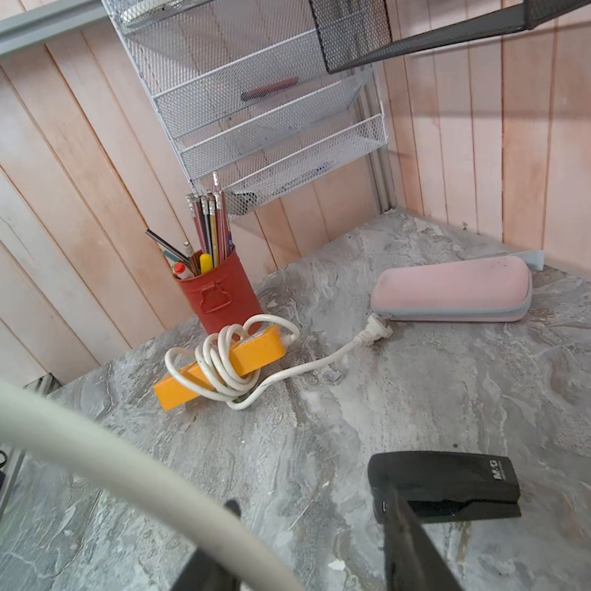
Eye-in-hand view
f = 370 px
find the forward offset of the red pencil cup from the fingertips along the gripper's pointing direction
about 39.3 cm
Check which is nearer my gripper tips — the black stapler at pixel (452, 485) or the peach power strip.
the black stapler
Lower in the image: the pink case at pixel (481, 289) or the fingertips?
the fingertips
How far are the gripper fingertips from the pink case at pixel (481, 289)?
about 35.7 cm
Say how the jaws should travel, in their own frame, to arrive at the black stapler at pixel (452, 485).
9.1 cm to the right; 12.3 cm down; 11.2 cm forward
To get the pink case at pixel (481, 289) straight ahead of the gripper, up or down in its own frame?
down
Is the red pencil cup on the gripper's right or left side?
left
